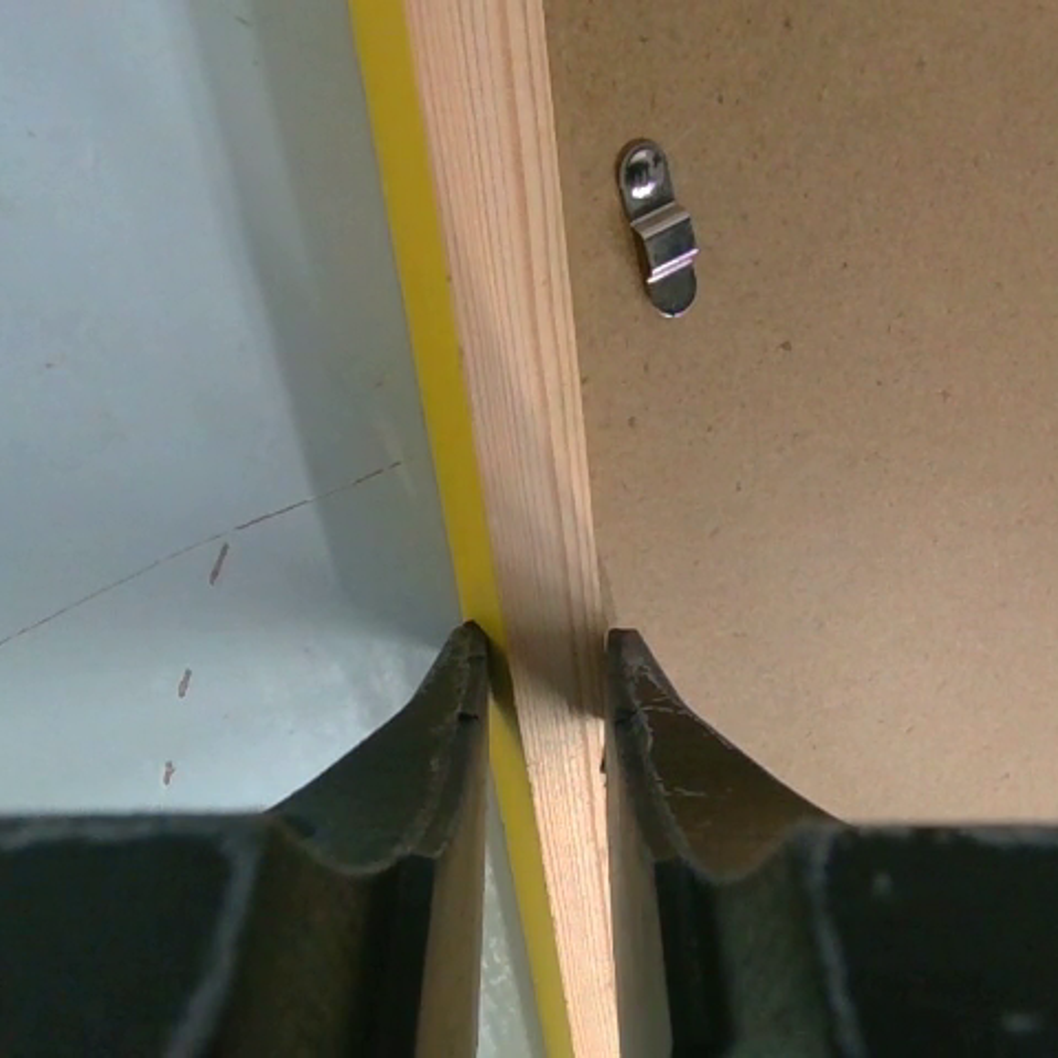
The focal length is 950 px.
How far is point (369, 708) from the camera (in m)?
0.150
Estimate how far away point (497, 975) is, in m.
0.192
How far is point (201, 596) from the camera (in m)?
0.129
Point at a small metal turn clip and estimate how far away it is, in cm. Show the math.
Position in the image: (657, 228)
Edges: (636, 141), (683, 311)
Size in pixels = sqrt((683 - 636)^2 + (311 - 141)^2) = 176 px
Physical size: about 2.4 cm
Distance = focal length * physical size / size in pixels = 950 * 2.4 / 176 = 13.0 cm
